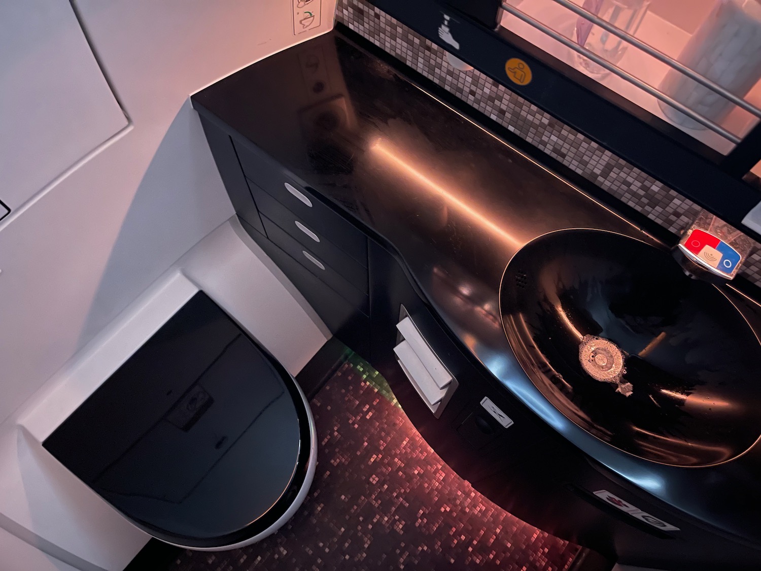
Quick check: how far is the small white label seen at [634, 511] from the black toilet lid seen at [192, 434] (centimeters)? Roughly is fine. 65cm
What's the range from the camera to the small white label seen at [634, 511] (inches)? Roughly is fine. 32in
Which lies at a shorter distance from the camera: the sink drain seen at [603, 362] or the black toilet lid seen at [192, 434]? The sink drain
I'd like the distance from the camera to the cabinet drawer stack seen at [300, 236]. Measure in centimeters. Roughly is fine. 105cm
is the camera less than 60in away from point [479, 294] Yes
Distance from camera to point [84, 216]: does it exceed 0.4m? Yes
